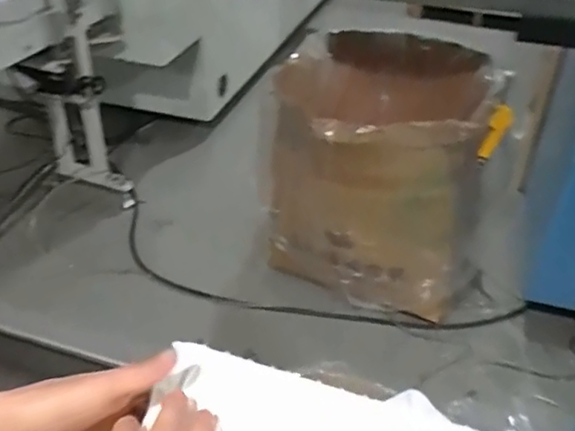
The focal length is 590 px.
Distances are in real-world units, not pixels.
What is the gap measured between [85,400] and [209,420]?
8.7 cm

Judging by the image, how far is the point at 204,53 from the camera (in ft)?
8.117

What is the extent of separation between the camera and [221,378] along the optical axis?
0.475 meters

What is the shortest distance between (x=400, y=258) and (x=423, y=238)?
86 mm

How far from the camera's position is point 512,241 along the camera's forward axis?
1.945m

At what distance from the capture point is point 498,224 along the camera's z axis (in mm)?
2066

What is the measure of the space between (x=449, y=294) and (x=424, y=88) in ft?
2.435

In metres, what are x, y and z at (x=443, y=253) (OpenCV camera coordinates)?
(0.415, 0.102, 1.571)

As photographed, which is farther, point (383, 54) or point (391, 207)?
point (383, 54)

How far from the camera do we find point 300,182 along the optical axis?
5.229ft

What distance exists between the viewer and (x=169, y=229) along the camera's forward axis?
211.2 centimetres

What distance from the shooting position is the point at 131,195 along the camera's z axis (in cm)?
237.3

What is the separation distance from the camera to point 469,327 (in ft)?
5.958

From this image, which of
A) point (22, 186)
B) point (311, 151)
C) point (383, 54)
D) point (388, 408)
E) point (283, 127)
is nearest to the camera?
point (388, 408)

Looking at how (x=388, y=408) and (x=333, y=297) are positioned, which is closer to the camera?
(x=388, y=408)

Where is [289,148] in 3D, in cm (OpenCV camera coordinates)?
(0.6, -20.2, 176.9)

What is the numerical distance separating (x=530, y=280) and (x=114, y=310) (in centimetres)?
131.4

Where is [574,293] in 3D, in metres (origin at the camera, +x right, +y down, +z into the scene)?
(0.826, 0.225, 1.694)

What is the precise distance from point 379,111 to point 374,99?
1.82 inches

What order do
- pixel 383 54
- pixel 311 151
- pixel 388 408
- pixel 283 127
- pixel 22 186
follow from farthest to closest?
pixel 22 186 > pixel 383 54 > pixel 283 127 > pixel 311 151 > pixel 388 408

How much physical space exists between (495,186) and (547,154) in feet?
0.693

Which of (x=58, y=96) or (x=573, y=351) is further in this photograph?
(x=58, y=96)

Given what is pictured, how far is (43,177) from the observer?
7.551 ft
